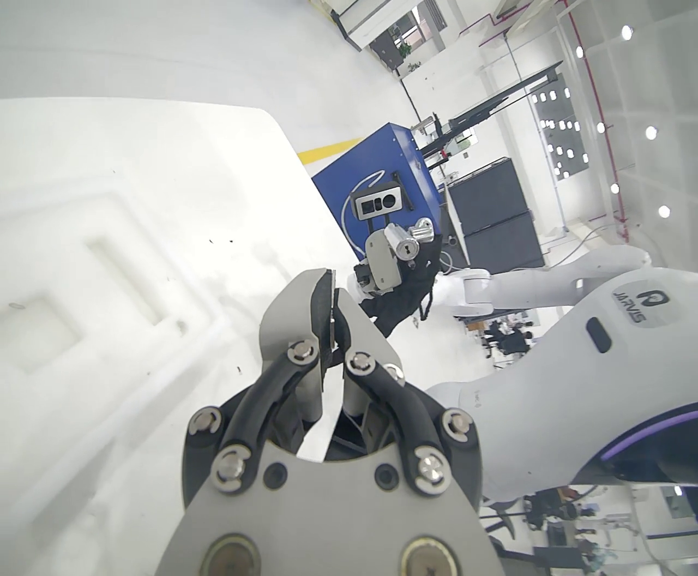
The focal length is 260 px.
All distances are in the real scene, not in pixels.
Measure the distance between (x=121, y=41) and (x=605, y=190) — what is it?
7.706 m

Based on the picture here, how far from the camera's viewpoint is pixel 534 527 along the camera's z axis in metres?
3.607

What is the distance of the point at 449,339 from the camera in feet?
12.695

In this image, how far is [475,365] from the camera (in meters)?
4.478

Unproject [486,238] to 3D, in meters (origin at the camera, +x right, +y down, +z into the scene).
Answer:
(2.093, -0.739, 3.534)

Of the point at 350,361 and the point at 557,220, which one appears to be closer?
the point at 350,361

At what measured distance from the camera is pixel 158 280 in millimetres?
268

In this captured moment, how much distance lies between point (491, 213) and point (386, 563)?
13.459 feet

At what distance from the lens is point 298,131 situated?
2087mm

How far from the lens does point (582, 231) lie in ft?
17.231

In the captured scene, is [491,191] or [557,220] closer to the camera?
[491,191]

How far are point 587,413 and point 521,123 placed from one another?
691.8 centimetres

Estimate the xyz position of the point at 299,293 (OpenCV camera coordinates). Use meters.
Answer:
(-0.015, 0.001, 0.112)

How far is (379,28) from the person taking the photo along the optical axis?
15.152 feet

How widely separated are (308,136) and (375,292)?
2.341 m

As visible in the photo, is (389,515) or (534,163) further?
(534,163)

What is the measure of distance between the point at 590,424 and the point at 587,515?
560.5cm

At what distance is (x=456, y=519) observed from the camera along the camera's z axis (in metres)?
0.051

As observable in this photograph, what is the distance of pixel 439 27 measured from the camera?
202.42 inches

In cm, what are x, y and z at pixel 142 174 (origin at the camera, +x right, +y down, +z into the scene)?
(-24.8, -15.2, 32.4)

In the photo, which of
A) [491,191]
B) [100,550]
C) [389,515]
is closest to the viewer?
[389,515]

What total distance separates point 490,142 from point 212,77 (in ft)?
19.145

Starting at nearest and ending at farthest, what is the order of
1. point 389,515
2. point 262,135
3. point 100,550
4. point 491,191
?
point 389,515, point 100,550, point 262,135, point 491,191
